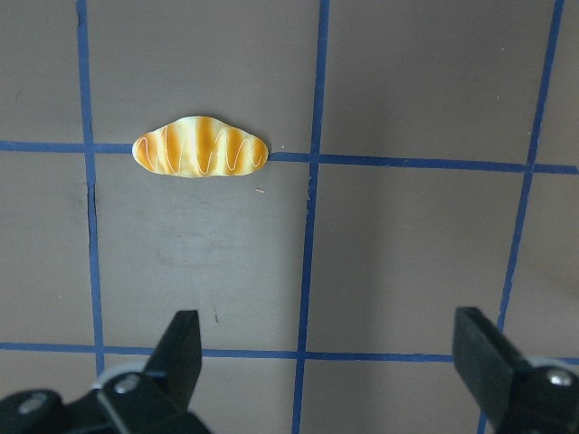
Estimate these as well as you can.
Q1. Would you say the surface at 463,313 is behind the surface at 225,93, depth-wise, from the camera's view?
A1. no

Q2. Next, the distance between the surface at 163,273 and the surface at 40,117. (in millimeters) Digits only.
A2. 208

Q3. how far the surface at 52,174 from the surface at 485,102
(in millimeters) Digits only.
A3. 470

